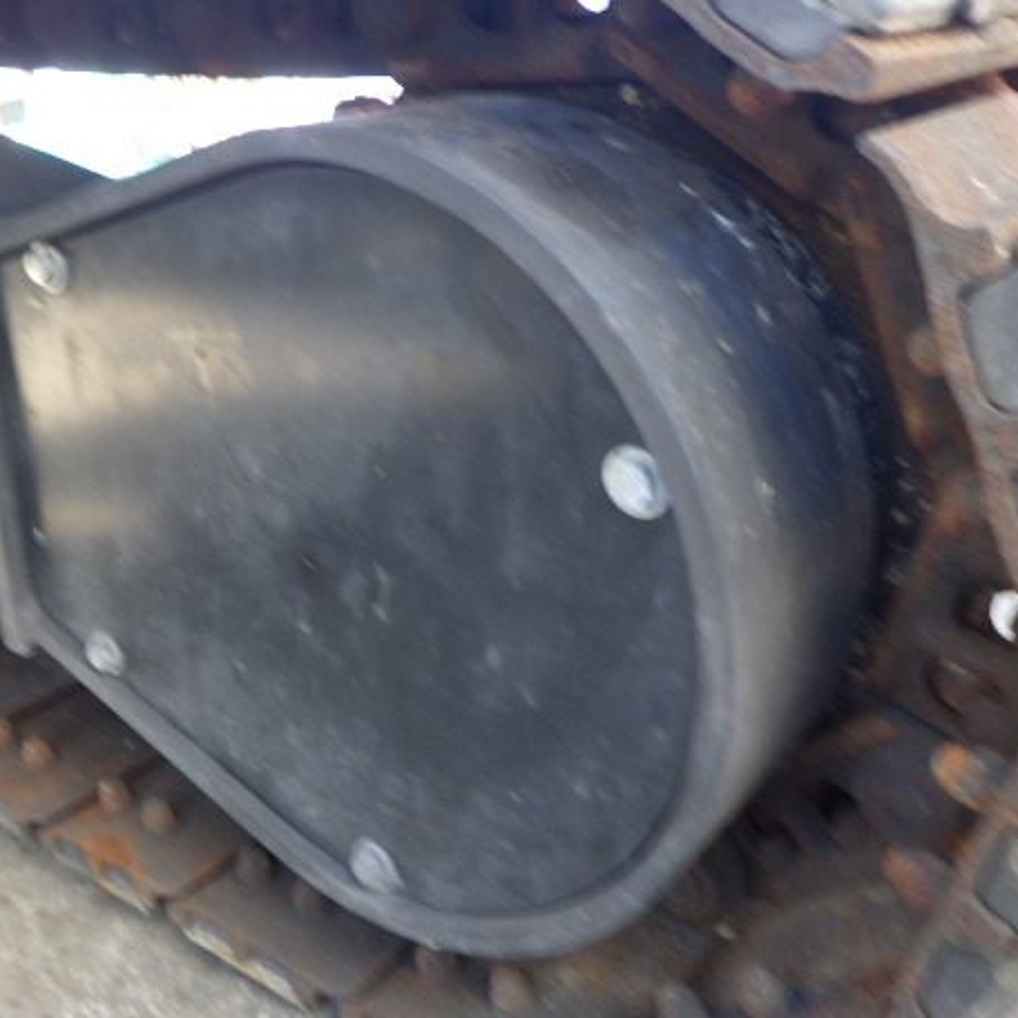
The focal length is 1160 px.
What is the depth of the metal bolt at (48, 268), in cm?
68.9
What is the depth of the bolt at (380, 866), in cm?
67.5
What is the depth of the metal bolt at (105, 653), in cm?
79.3
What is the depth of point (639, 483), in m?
0.466
